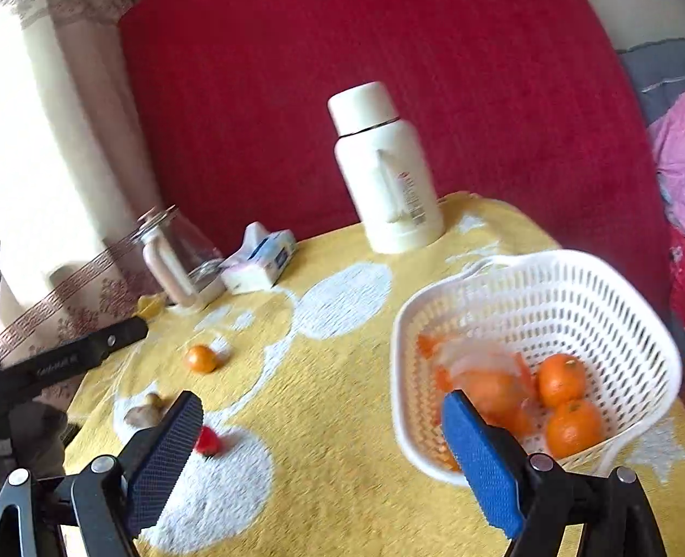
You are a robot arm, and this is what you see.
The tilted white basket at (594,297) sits 19.3 centimetres from the camera.
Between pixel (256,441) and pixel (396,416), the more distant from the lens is pixel (256,441).
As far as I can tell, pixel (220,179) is 109.6 centimetres from the camera.
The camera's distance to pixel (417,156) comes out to 43.7 centimetres.
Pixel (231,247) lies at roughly 118.6 centimetres from the camera.
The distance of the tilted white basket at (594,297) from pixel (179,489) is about 37.8 centimetres.
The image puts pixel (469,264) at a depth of 38.5 centimetres.
